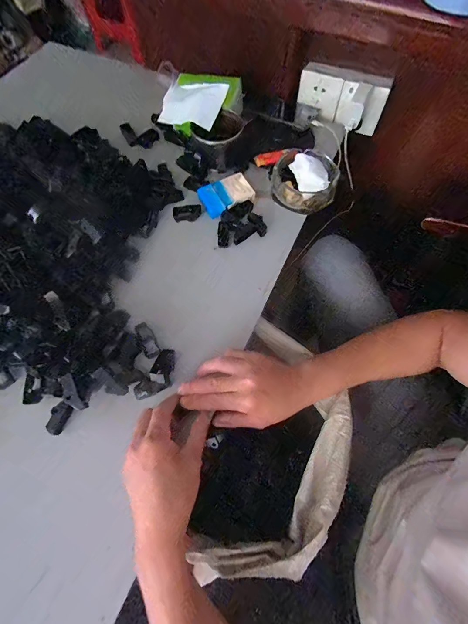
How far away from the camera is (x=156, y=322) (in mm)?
435

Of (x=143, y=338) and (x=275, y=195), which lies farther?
(x=275, y=195)

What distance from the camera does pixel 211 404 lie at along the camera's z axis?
36.5 centimetres

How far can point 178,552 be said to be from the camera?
27.6cm

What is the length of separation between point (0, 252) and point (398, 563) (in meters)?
0.616

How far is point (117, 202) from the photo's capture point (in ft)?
1.569

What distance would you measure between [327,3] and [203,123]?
26.6cm

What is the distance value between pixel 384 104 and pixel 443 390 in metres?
0.536

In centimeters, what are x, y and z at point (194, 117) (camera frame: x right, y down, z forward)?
(-7.2, -35.7, 53.4)

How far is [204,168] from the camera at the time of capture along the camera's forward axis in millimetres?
544

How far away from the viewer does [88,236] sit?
1.455ft

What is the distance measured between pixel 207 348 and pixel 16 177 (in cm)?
38.0

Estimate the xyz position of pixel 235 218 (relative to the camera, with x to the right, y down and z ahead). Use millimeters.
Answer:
(2, -163, 507)

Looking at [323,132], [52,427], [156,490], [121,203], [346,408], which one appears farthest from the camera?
[323,132]

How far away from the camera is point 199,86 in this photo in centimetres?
53.7

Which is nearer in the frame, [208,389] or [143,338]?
[208,389]

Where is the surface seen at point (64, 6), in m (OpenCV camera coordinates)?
(-0.891, -1.605, 1.527)

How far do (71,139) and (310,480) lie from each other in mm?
657

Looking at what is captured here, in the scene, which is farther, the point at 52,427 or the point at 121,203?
the point at 121,203

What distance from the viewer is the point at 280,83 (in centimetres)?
61.6

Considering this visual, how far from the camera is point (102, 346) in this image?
0.404 metres

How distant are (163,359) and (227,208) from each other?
0.931 feet

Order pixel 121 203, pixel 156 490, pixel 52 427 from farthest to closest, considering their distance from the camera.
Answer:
pixel 121 203, pixel 52 427, pixel 156 490
